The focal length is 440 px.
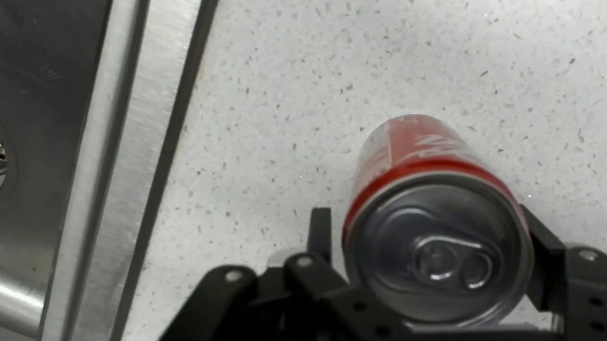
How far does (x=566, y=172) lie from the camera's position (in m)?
0.218

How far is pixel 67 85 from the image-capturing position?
36.8cm

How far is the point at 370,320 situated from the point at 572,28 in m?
0.186

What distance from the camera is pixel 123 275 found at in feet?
0.816

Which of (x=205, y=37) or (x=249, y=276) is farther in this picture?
(x=205, y=37)

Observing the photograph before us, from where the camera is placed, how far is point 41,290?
0.391 m

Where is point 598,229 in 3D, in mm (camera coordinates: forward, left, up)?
(222, -156, -31)

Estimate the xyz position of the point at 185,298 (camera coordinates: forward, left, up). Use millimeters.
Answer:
(262, 69, -75)

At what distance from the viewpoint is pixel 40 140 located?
38.2 centimetres

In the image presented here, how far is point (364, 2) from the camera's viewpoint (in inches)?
8.35

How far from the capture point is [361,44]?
0.711ft

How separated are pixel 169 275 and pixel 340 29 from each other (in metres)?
0.166

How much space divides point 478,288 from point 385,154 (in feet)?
0.179

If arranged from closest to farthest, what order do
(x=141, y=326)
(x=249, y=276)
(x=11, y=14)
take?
(x=249, y=276) < (x=141, y=326) < (x=11, y=14)

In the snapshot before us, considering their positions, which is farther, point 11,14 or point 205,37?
point 11,14

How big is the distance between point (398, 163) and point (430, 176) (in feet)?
0.042

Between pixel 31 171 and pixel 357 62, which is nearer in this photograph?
pixel 357 62

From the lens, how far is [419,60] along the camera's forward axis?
215mm

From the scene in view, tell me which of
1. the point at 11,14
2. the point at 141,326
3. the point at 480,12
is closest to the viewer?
the point at 480,12

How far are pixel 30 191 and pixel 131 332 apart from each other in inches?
7.54

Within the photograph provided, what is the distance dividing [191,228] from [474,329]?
0.185 metres

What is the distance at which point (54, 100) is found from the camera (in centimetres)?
37.2

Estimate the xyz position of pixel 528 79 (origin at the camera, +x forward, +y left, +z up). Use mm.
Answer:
(209, -109, 44)
